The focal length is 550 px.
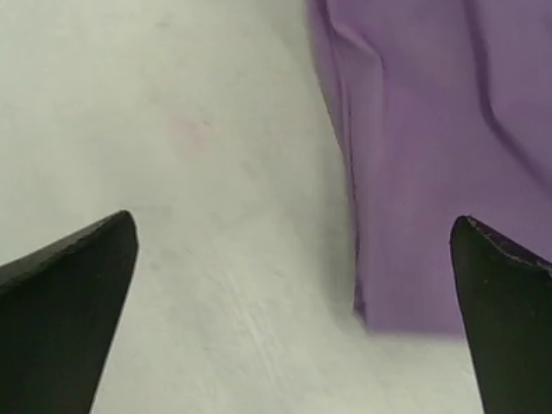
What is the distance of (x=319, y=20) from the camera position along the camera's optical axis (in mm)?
313

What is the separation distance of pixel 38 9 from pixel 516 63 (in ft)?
0.957

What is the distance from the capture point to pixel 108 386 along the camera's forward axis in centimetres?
32.9

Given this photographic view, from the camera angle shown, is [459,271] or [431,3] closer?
[459,271]

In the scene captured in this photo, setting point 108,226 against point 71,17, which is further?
point 71,17

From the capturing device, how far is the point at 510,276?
0.103 metres

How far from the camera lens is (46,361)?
0.344 ft

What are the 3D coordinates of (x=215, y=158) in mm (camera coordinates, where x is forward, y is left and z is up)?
(322, 35, 29)

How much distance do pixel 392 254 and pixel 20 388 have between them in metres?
0.213

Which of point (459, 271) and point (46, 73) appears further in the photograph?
point (46, 73)

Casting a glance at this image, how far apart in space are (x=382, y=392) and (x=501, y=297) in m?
0.214

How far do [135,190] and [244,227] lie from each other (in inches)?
2.72

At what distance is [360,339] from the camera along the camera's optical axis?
307 mm

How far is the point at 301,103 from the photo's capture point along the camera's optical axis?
1.033ft

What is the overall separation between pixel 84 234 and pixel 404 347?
8.72 inches

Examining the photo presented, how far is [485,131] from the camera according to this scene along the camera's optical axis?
296mm

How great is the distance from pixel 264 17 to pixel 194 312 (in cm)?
17.8

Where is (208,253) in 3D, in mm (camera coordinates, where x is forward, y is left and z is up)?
(322, 39, -26)

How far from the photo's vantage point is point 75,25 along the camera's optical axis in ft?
1.109

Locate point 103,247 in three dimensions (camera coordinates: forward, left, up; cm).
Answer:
(13.0, 4.0, -0.9)

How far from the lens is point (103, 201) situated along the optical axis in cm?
33.2
